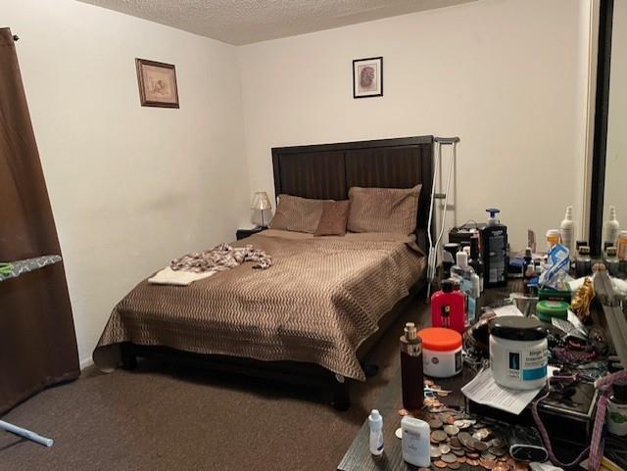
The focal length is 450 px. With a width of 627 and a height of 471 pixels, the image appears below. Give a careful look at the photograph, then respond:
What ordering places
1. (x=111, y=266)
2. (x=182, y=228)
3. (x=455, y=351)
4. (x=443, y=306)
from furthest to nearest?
(x=182, y=228) > (x=111, y=266) > (x=443, y=306) > (x=455, y=351)

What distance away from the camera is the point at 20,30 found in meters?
2.52

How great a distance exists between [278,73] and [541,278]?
10.7ft

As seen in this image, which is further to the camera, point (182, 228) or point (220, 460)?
point (182, 228)

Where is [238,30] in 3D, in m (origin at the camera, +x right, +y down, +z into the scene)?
(-0.63, -1.71, 3.77)

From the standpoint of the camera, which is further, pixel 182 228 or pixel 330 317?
pixel 182 228

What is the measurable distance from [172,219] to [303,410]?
202cm

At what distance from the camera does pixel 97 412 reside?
7.59ft

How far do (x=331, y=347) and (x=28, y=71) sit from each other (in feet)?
7.52

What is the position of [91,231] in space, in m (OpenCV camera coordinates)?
(-1.45, -0.03, 2.96)

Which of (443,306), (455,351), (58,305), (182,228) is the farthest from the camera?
(182,228)

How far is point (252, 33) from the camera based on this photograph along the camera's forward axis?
388 centimetres

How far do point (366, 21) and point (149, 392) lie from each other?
3200mm

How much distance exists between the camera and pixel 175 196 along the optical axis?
11.9ft

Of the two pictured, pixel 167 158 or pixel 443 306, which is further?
pixel 167 158

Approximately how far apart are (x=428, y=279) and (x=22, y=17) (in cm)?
316

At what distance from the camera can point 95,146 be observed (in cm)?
297

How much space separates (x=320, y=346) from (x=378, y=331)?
61cm

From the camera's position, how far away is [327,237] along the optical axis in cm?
356

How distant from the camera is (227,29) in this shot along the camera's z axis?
3.72 m

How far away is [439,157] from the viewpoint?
372cm

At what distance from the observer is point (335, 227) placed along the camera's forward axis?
3.65m

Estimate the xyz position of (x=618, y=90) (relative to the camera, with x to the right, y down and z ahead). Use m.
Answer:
(1.08, -0.51, 1.60)
